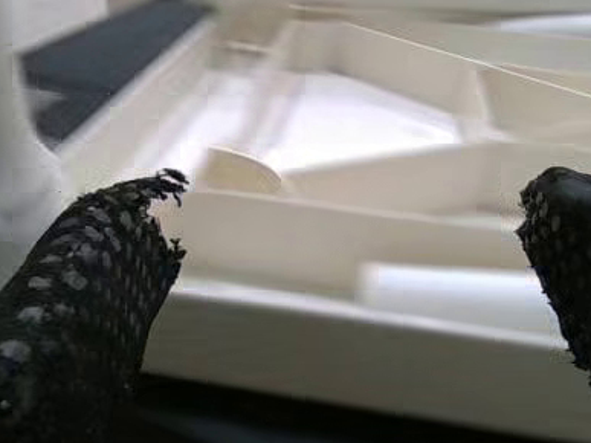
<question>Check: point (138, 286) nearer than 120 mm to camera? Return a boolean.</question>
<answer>True</answer>
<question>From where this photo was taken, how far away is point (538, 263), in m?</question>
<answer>I'd estimate 0.096 m.</answer>
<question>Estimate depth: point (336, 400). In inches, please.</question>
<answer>5.9 in, roughly.</answer>
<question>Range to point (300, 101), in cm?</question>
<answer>It's roughly 31.3 cm from the lens.</answer>
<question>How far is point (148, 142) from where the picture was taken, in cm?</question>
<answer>Around 25.0 cm.</answer>
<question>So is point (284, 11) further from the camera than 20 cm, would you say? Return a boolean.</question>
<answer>True</answer>
